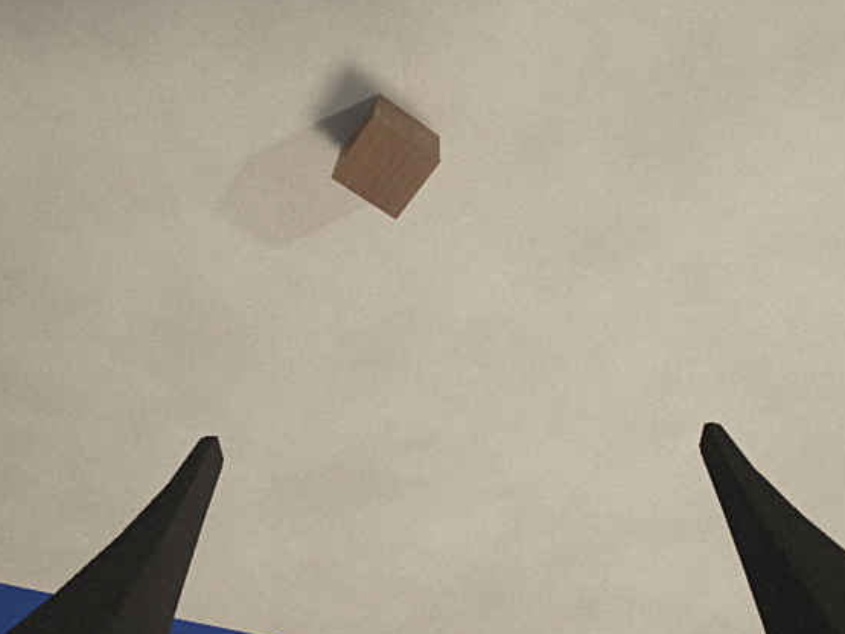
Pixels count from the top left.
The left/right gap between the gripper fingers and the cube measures 1.9 cm to the left.
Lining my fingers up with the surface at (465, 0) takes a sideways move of 0.3 cm to the right.
